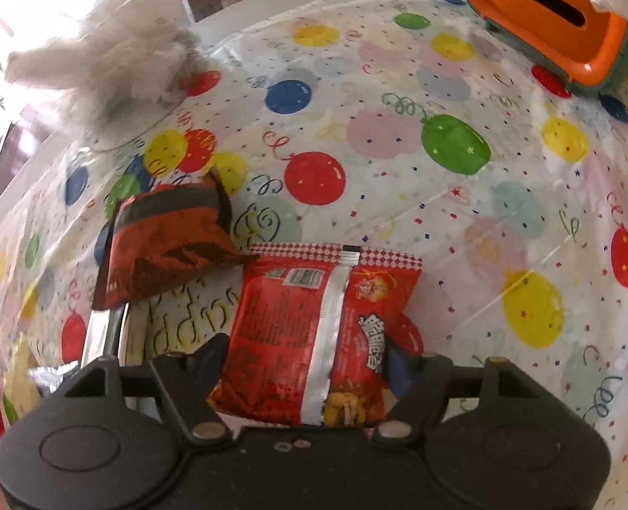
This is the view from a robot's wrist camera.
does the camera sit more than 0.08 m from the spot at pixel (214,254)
yes
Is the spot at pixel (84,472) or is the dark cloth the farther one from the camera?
not in view
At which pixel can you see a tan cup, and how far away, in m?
not visible
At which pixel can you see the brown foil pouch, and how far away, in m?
(161,249), 0.16 m
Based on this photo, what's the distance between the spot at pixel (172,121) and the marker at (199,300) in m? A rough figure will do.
not in the image
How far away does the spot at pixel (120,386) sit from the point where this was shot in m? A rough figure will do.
0.07 m
